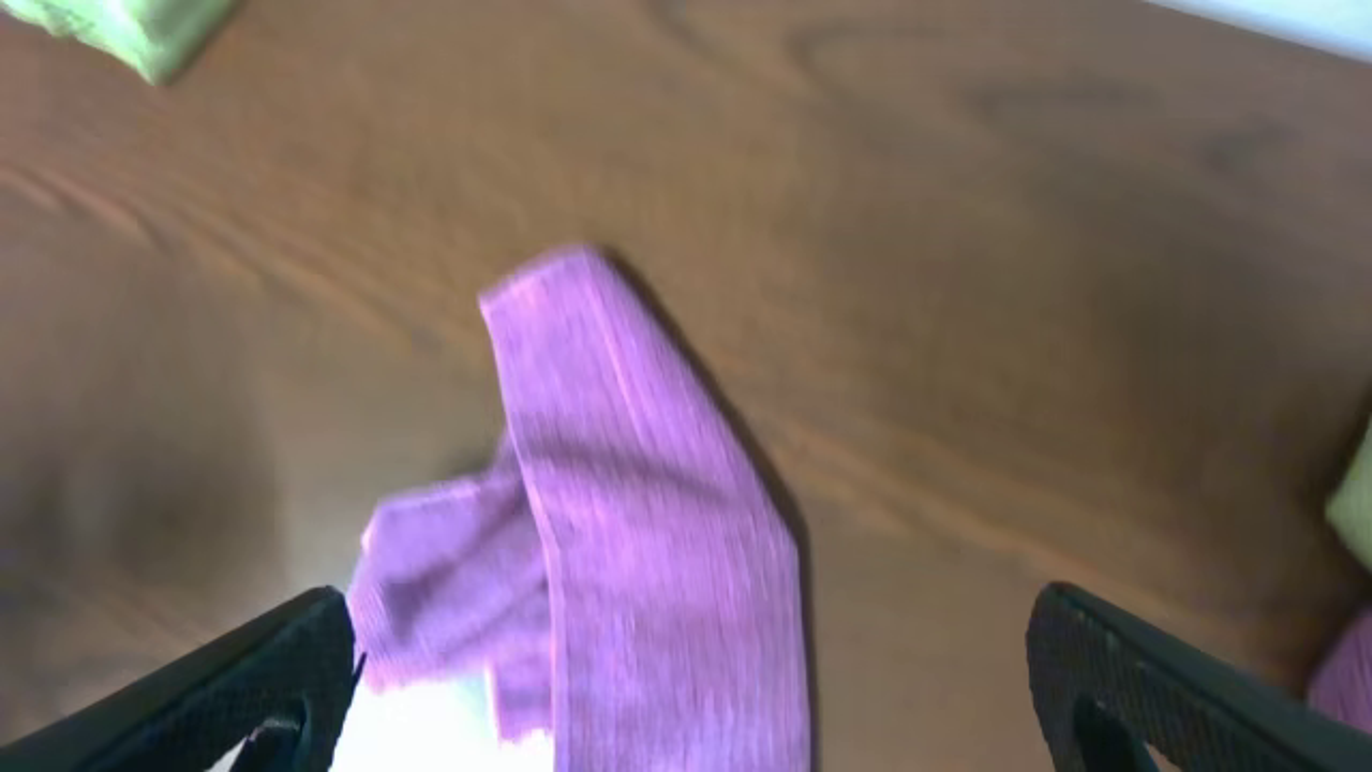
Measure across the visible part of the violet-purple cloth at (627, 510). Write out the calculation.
Real span ≈ 19.5 cm
Endpoints: (378, 510), (774, 510)
Apparent span = 774 - 378 = 396 px
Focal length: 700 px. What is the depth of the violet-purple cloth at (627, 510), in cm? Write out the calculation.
Distance = focal length * real span / apparent span = 700 * 19.5 / 396 = 34.5 cm
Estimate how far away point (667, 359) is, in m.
0.36
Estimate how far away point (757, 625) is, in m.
0.33
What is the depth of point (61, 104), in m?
0.41
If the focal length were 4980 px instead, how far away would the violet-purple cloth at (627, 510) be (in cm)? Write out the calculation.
Distance = focal length * real span / apparent span = 4980 * 19.5 / 396 = 245.2 cm
